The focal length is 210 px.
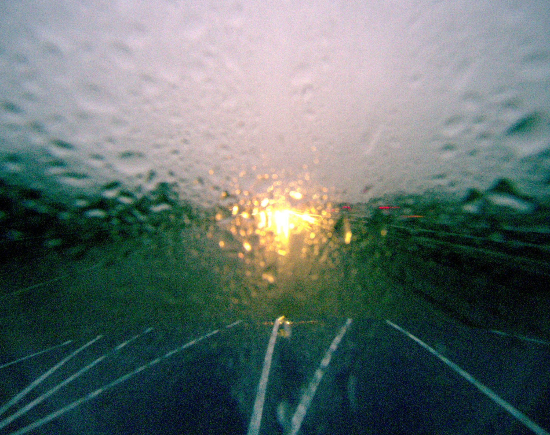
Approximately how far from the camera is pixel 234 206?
250 feet

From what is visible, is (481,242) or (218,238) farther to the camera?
(218,238)

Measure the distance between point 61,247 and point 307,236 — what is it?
1541 centimetres

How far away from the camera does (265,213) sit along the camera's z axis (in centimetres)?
5415

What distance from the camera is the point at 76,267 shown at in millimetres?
7018

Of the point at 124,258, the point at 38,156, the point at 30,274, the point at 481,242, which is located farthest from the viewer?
the point at 38,156

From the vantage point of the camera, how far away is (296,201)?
56.5 m

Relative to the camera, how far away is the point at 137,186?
3805cm

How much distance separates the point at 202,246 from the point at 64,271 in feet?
15.5

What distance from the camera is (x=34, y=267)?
7169mm

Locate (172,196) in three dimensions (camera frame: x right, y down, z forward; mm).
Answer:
(-10272, -2084, 21421)

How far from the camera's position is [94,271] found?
21.1 ft

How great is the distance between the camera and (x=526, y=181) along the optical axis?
56.9ft

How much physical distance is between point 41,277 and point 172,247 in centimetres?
467

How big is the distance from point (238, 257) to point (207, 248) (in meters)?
2.46

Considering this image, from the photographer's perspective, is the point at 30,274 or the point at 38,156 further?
the point at 38,156

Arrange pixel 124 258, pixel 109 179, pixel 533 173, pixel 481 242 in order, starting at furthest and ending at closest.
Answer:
pixel 109 179
pixel 533 173
pixel 124 258
pixel 481 242

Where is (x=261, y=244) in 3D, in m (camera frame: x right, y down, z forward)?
(-0.65, 1.24, 10.03)

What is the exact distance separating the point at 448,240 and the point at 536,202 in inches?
825

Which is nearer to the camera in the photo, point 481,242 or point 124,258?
point 481,242

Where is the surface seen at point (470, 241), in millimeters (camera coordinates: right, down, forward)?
(5088, 631, 5495)

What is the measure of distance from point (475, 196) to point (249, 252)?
3298 inches

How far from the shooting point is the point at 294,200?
56474 millimetres
